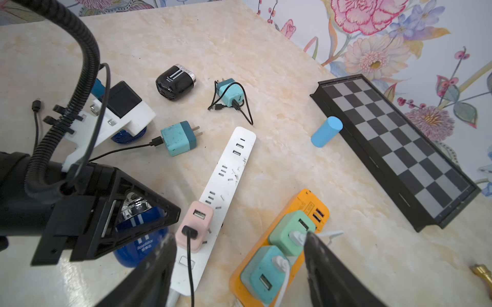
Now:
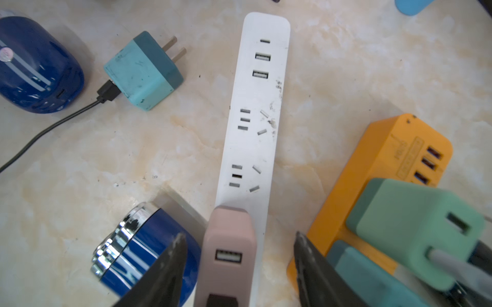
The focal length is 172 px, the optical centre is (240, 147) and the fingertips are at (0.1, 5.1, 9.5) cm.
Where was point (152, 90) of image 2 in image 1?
[180, 146]
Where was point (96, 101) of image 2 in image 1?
[148, 144]
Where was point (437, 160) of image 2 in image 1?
[321, 217]
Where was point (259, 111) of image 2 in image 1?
[231, 169]
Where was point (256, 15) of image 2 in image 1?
[241, 128]
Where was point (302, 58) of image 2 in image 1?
[261, 152]
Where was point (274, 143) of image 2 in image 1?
[235, 187]
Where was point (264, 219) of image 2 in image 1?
[219, 226]
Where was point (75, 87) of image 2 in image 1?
[139, 135]
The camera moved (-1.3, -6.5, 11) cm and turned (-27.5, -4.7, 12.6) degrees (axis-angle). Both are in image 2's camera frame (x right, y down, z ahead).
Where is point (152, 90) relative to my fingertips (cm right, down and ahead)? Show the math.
Same point in image 1: (180, 146)
Lens distortion: small
With the camera's turn undone = (180, 146) rotated by (27.5, 4.7, -12.6) degrees = (182, 72)
Parallax in x = 182 − 152 = 30 px
Pixels from centre = 182 − 240 = -58 px
Depth = (focal length × move right − pixels from centre × move ahead) / parallax = (172 × (-1.3) − (-58) × 11) / 30 = (-223.6 − (-638)) / 30 = 414.4 / 30 = 13.8 cm
Right of the camera ≈ -7.1 cm
Down from the camera ≈ -4.3 cm
From the fingertips = (right, down, depth) − fingertips = (-7.1, -4.3, 13.8) − (0.1, 5.1, 9.5) = (-7.2, -9.4, 4.3) cm
Between the fingers? no
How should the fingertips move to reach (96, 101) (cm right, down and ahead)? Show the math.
Same point in image 1: (148, 144)
Lens distortion: small
With the camera's turn undone = (148, 144) rotated by (27.5, 4.7, -12.6) degrees = (149, 78)
Parallax in x = 149 − 96 = 53 px
Pixels from centre = 149 − 240 = -91 px
Depth = (focal length × move right − pixels from centre × move ahead) / parallax = (172 × (-1.3) − (-91) × 11) / 53 = (-223.6 − (-1001)) / 53 = 777.4 / 53 = 14.7 cm
Right of the camera ≈ -12.3 cm
Down from the camera ≈ -3.7 cm
From the fingertips = (right, down, depth) − fingertips = (-12.3, -3.7, 14.7) − (0.1, 5.1, 9.5) = (-12.4, -8.8, 5.2) cm
Between the fingers? no
